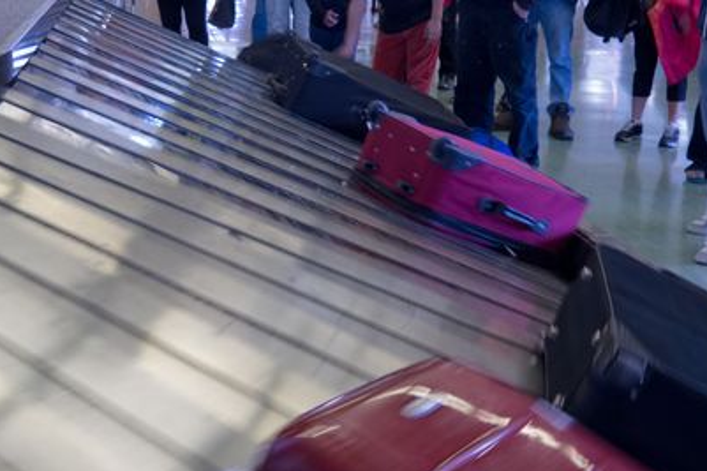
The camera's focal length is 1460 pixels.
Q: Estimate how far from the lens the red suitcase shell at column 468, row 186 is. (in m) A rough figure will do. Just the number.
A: 3.8
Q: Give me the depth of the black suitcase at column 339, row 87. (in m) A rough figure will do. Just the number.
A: 4.7
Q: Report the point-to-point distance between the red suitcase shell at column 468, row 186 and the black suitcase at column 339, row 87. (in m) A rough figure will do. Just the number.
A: 1.0
